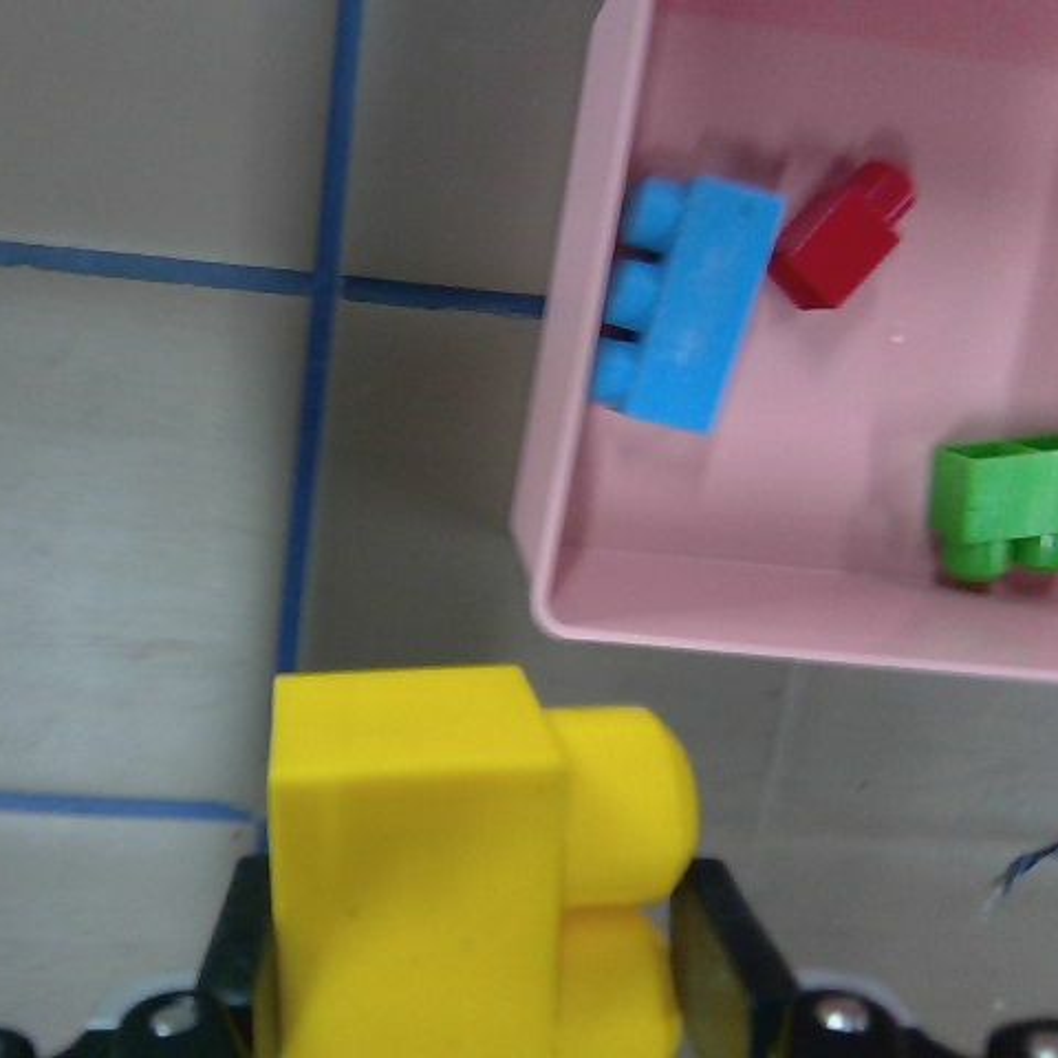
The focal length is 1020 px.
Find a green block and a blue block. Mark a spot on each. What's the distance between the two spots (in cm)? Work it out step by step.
Green block: at (1010, 501), depth ≈ 44.0 cm
Blue block: at (706, 232), depth ≈ 40.4 cm
Offset across the image ≈ 17.6 cm
Depth offset = 44.0 − 40.4 = 3.6 cm
Straight-line distance = √(offset across the image² + depth offset²) = √(17.6² + 3.6²) = 18.0 cm
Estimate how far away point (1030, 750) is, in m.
0.503
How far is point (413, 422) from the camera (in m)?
0.443
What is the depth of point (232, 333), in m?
0.428
